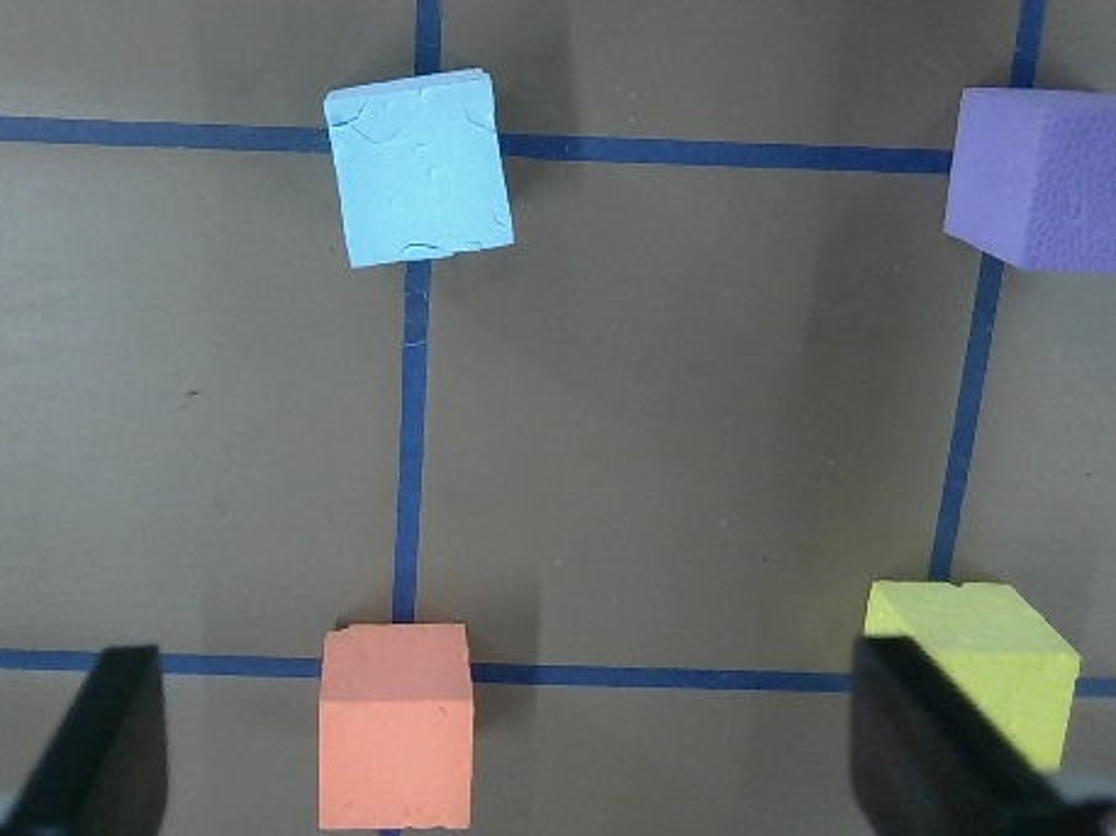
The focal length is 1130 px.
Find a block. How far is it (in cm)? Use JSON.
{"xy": [398, 722], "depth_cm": 45.0}
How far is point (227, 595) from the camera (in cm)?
50.4
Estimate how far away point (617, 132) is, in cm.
45.8
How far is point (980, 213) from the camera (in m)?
0.44
